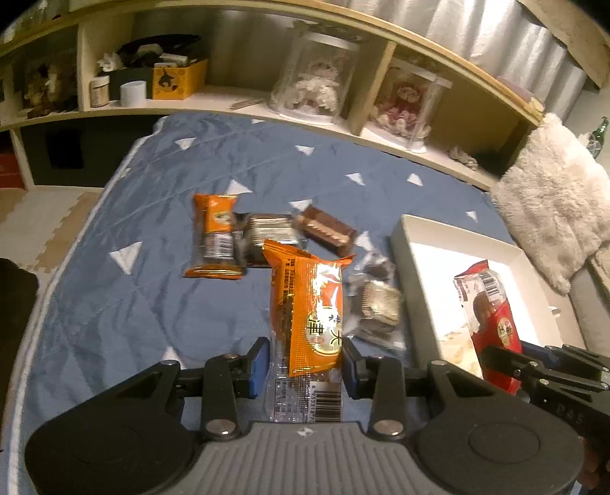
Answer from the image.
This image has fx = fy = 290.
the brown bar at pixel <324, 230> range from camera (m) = 0.381
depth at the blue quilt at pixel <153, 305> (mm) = 258
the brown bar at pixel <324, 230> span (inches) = 3.7
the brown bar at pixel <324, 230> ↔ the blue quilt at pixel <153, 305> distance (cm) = 23.6
